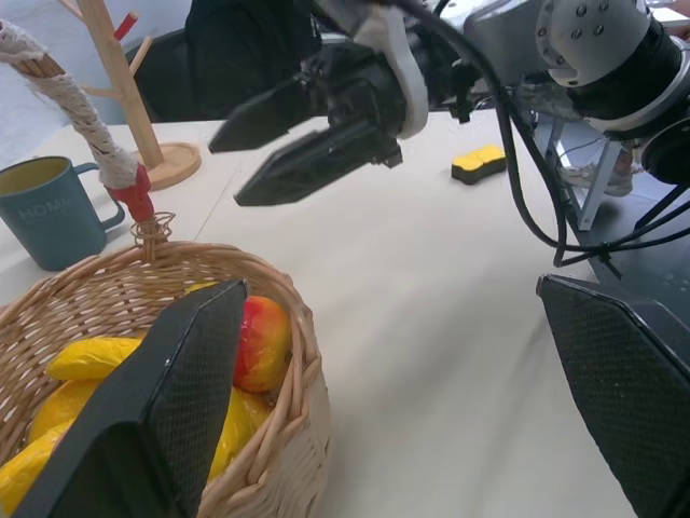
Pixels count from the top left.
How far does the camera sit from the point at (568, 292), in cm? Format: JSON
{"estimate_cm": 9.0}
Which one is more distant from the lens: the point at (202, 362) or the point at (534, 363)? Format: JSON
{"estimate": "point at (534, 363)"}
Which has the lower depth value, the point at (272, 97) or the point at (53, 351)? Format: JSON
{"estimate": "point at (272, 97)"}
What's the z-distance of the point at (279, 411) from the camera, in cm? Format: JSON
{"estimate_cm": 15.7}
How far is the point at (279, 411) from the point at (202, 362), in cm? Format: JSON
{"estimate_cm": 9.1}
How far away from the viewer does the point at (23, 384) sit, in cm? Format: JSON
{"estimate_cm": 27.2}
